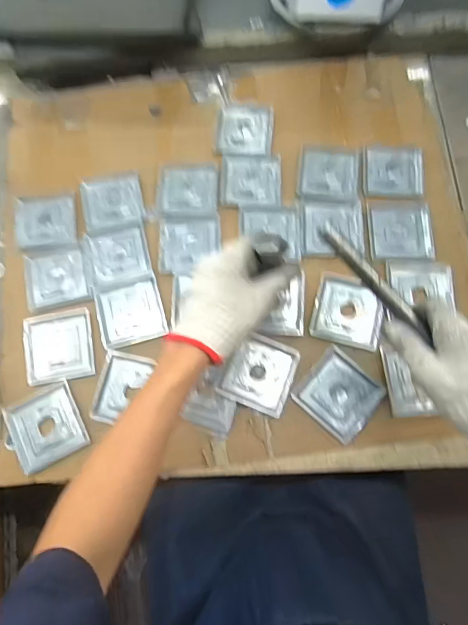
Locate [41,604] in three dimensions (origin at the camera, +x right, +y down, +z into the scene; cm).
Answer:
(-14.0, 21.2, 29.0)

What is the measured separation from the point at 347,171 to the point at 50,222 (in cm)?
46.2

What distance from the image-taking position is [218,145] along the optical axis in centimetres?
63.7

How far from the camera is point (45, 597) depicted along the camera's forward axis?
0.295 meters

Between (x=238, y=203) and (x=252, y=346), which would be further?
(x=238, y=203)

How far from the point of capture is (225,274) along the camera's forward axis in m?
0.399

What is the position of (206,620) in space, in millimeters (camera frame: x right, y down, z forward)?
(-31, 337, 438)

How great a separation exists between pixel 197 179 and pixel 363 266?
12.84 inches

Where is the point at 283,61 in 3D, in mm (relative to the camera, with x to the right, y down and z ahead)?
(83, -425, 677)

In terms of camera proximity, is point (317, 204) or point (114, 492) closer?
point (114, 492)

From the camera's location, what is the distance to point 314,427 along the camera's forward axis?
0.513 m

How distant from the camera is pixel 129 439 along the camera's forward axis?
1.153 ft

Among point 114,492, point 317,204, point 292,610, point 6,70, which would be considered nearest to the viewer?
point 114,492

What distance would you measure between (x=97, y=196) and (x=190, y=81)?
0.855 ft

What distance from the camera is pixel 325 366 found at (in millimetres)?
532

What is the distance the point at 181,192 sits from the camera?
0.614 meters

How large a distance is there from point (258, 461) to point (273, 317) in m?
0.189

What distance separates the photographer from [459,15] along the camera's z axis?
2.261 ft

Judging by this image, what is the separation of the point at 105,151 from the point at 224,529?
0.581m

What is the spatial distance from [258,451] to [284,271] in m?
0.238

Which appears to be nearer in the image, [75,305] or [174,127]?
[75,305]

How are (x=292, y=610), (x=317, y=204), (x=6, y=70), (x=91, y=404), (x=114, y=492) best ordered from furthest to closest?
(x=6, y=70) → (x=317, y=204) → (x=91, y=404) → (x=292, y=610) → (x=114, y=492)

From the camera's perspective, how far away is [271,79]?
0.669 metres
